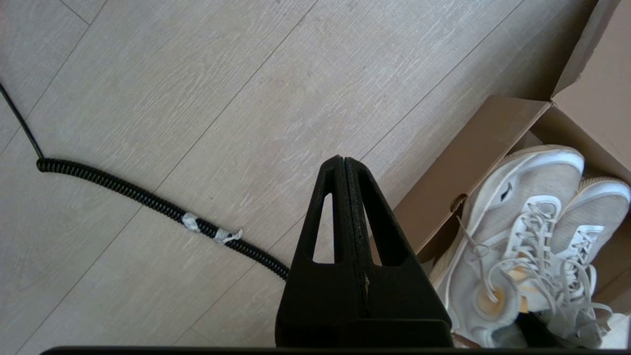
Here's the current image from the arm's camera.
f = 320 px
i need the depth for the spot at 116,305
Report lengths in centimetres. It's roughly 60.6 centimetres from the lens.
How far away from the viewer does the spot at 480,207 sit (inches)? That's 15.6 inches.
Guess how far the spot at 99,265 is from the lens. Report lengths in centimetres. Approximately 57.6 centimetres.
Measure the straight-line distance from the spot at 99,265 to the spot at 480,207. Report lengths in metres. The distance is about 0.638 metres.
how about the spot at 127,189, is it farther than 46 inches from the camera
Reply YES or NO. NO
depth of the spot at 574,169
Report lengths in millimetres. Approximately 385 millimetres.
